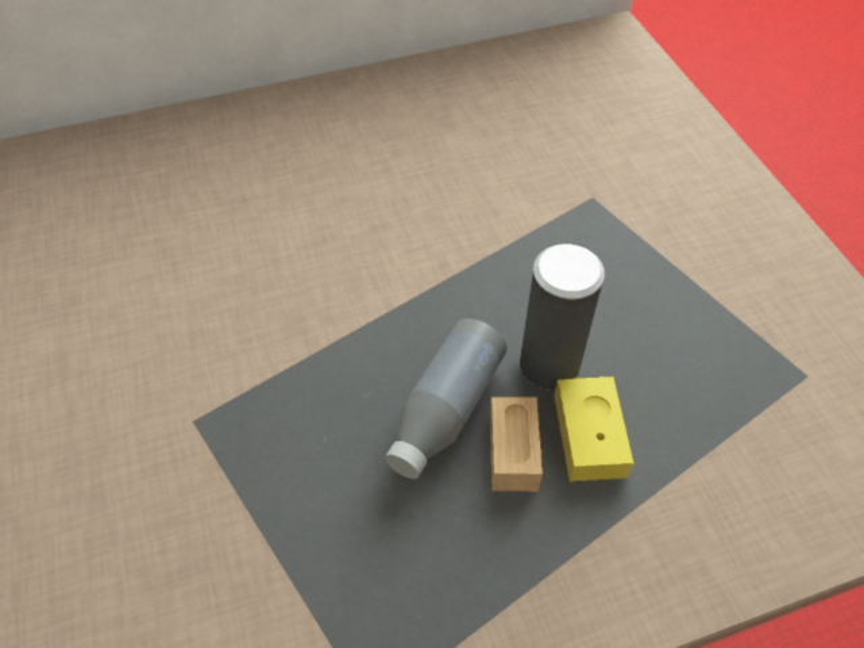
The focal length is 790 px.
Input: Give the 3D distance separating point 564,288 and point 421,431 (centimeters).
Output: 15.5 centimeters
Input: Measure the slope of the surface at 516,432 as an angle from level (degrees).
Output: 0°
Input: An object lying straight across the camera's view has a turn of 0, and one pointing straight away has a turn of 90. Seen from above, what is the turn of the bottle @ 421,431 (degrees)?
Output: 62°
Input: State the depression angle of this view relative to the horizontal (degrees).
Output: 53°
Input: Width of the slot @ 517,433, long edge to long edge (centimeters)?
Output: 1.8 centimeters
